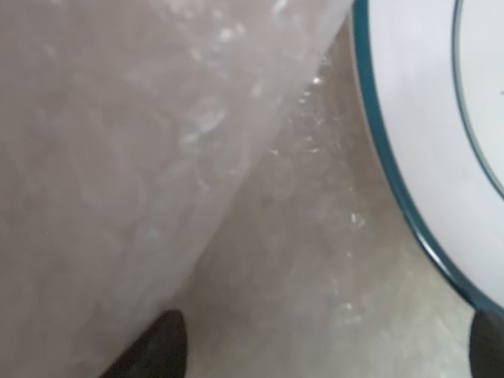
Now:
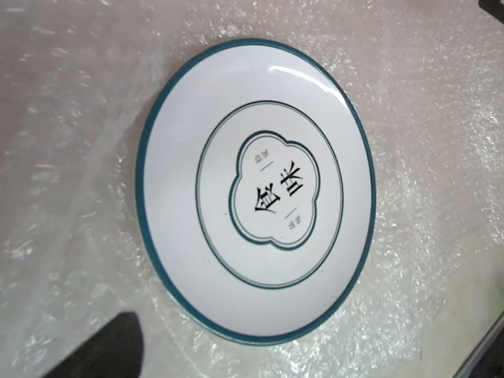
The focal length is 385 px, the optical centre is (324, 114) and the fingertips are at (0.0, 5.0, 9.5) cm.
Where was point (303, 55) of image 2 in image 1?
out of view
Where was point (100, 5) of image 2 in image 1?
out of view
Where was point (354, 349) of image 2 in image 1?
out of view
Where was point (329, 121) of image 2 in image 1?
out of view
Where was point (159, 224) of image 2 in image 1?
[394, 95]
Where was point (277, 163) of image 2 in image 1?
out of view
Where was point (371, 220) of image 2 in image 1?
out of view
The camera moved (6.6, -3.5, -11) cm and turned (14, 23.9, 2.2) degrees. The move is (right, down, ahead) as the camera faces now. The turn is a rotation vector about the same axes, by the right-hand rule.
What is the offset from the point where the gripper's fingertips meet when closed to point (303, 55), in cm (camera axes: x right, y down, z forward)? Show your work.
In image 1: out of view, so can't triangulate
Depth ≈ 30.3 cm
Right of the camera ≈ -1.7 cm
Down from the camera ≈ -4.4 cm
From the fingertips = (right, down, depth) − fingertips = (-1.7, -4.4, 30.3) − (0.0, 5.0, 9.5) = (-1.7, -9.4, 20.8) cm
Would closing now pinch that exact spot? no
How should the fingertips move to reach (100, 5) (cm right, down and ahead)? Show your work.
In image 1: out of view, so can't triangulate
Depth ≈ 21.8 cm
Right of the camera ≈ -12.8 cm
Down from the camera ≈ -5.8 cm
From the fingertips = (right, down, depth) − fingertips = (-12.8, -5.8, 21.8) − (0.0, 5.0, 9.5) = (-12.8, -10.8, 12.3) cm
Would closing now pinch that exact spot? no
